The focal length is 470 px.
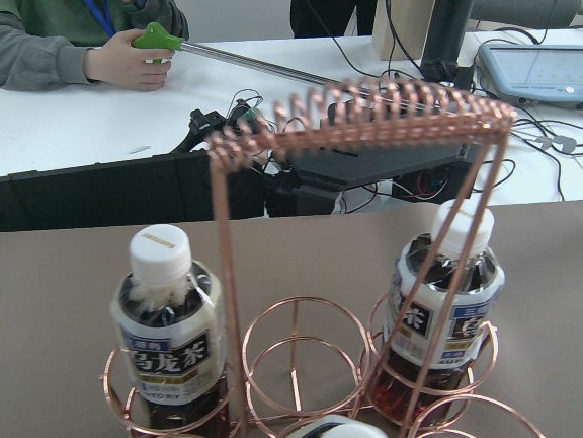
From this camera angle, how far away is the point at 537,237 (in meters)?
0.545

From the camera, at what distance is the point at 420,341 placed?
11.70 inches

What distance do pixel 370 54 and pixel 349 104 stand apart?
39.69 inches

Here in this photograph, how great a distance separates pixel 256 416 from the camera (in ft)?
1.233

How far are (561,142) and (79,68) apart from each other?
87.8cm

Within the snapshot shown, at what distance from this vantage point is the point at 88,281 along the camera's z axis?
490mm

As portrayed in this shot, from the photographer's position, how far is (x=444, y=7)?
907 millimetres

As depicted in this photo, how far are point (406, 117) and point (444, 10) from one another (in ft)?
2.924

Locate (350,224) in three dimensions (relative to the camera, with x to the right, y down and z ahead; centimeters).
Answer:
(6.9, 0.7, 55.3)

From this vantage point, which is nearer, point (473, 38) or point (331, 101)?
point (331, 101)

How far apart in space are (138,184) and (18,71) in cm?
55.4

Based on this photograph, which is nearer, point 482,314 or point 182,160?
point 482,314

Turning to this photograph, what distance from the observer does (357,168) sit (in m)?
0.585

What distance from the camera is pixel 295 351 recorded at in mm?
438

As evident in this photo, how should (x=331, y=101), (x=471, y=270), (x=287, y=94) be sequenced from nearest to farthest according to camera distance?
1. (x=471, y=270)
2. (x=331, y=101)
3. (x=287, y=94)

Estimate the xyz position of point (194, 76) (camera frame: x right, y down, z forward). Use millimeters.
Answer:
(-205, -301, 1001)

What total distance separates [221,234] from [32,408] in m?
0.344

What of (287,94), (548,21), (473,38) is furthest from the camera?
(548,21)

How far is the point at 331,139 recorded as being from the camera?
136 mm

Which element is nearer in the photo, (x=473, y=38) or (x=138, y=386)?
(x=138, y=386)

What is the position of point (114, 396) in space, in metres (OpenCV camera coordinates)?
(-0.120, 0.120, 0.313)

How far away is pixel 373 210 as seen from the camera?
68.5 cm

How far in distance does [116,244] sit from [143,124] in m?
0.414
